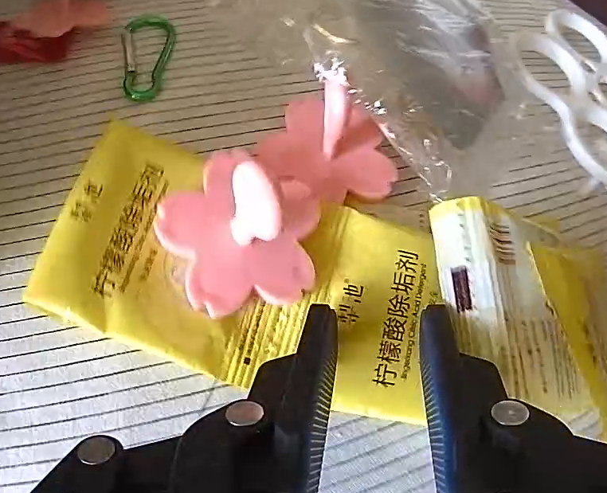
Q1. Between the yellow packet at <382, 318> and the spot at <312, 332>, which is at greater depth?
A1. yellow packet at <382, 318>

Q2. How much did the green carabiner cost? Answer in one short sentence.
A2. I can't tell the carabiner's price from the photo.

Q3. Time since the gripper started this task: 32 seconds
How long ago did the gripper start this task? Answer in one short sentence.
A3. The gripper started this task 32 seconds ago.

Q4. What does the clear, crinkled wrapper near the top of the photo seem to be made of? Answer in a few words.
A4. Thin transparent plastic

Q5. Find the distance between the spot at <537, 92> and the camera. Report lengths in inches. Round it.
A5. 8

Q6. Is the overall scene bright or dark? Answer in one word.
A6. Bright

